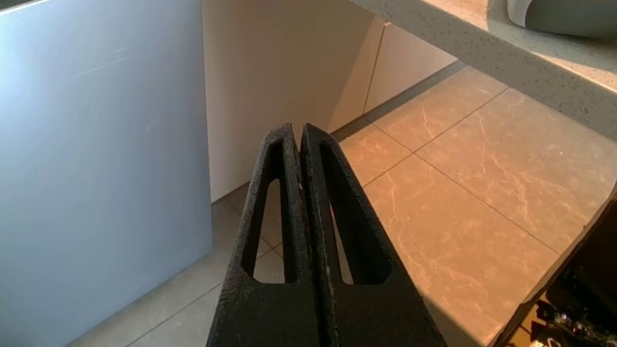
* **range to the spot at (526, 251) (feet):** 4
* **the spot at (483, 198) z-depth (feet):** 5
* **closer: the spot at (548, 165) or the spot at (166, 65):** spot at (166, 65)
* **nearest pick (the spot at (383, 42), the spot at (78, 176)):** spot at (78, 176)
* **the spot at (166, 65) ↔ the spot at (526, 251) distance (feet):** 3
